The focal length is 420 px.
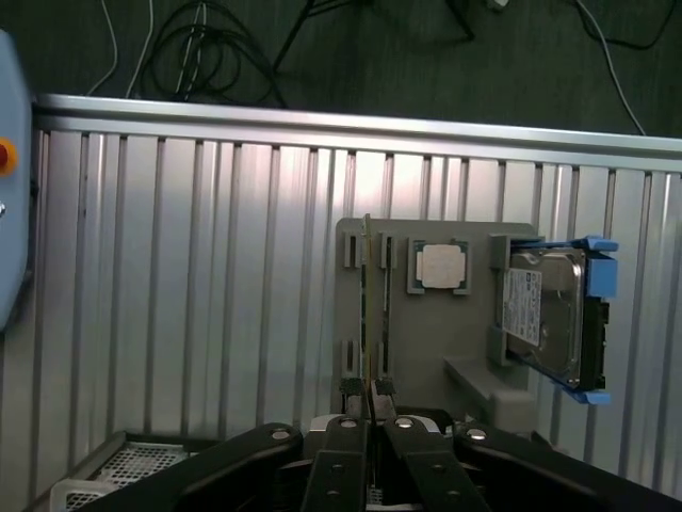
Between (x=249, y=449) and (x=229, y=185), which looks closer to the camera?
(x=249, y=449)

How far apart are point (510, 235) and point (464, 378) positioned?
0.477 ft

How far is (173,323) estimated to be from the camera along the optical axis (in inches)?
17.42

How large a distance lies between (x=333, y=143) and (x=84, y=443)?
41.5cm

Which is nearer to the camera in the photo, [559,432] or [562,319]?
[562,319]

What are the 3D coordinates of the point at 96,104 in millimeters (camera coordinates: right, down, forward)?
(-253, -164, 432)

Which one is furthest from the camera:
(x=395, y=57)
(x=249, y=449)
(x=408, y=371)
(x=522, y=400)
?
(x=395, y=57)

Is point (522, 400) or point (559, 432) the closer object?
point (522, 400)

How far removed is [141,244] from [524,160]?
416 millimetres

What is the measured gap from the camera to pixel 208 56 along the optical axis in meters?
1.282

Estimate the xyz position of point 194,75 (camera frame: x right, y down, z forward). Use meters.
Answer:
(-0.446, -0.572, 1.280)

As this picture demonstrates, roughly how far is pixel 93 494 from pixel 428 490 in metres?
0.331

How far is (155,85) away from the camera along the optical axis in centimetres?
128.1

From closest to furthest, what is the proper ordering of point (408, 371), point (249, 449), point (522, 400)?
point (249, 449), point (522, 400), point (408, 371)

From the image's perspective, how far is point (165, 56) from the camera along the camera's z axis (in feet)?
4.208

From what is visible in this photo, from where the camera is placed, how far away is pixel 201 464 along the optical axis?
0.086 metres

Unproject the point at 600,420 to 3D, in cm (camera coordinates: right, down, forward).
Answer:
(28.5, 17.4, 45.4)

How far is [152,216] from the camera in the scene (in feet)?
1.443

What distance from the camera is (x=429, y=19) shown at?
1.282 meters

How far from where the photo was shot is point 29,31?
128.0 cm

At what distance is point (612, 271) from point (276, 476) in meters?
0.281

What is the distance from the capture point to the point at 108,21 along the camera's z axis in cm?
128.4

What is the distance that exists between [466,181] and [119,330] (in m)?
0.400
